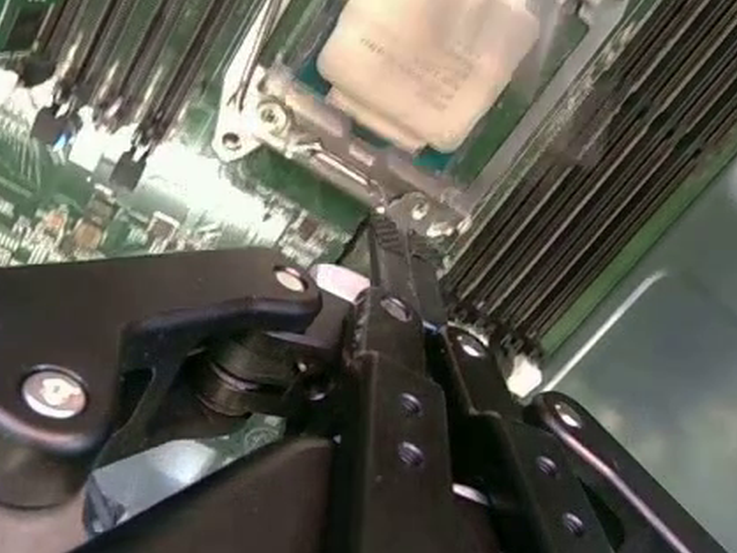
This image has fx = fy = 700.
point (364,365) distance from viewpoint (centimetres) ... 9.8
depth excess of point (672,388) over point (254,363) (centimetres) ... 7.4
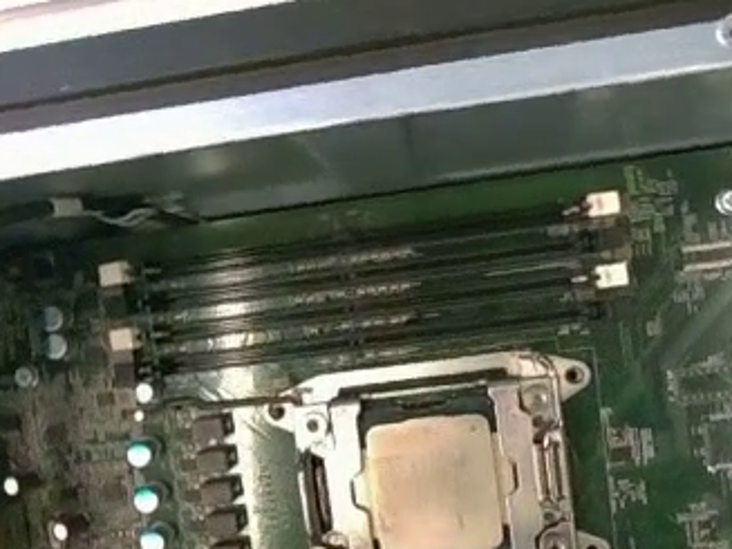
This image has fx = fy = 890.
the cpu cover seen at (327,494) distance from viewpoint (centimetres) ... 27.5
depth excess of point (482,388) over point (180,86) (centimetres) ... 13.6
